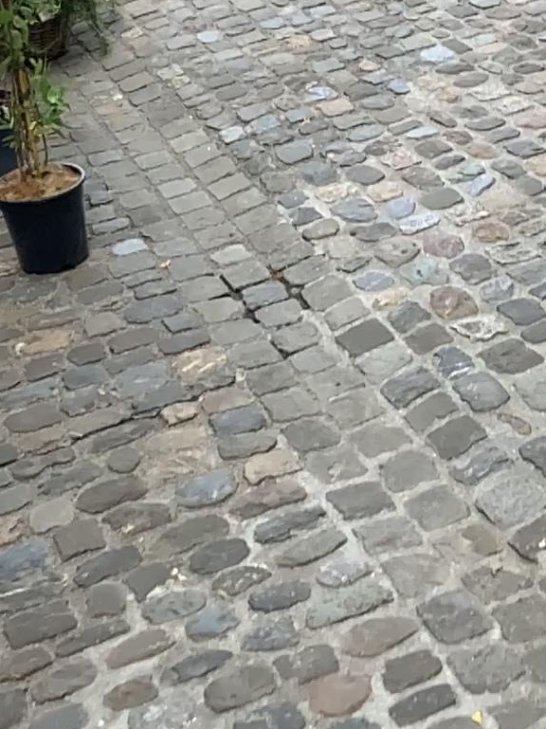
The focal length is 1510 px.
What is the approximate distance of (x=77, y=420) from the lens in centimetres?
289

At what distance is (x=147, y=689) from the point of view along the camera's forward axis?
2233 millimetres

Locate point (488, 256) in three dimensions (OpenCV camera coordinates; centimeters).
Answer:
(45, -22, 315)

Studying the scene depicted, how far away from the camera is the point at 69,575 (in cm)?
248

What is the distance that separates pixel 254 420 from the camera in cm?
281

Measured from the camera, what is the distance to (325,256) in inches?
130

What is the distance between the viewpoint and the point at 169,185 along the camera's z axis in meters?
3.76

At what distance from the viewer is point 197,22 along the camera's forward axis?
15.5 feet

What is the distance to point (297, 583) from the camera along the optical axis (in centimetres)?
239

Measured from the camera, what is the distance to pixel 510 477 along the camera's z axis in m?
2.51
